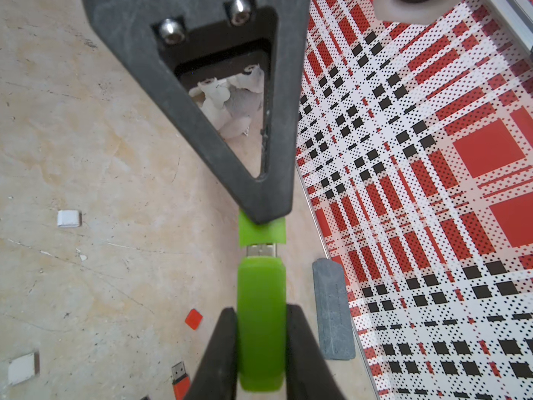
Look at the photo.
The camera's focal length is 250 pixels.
the green usb drive at (262, 286) grip opening (cm): 1.7
depth of the green usb drive at (262, 286) (cm): 9.1
3D distance between the green cover at (263, 232) and the green usb drive at (262, 286) (cm): 1.8
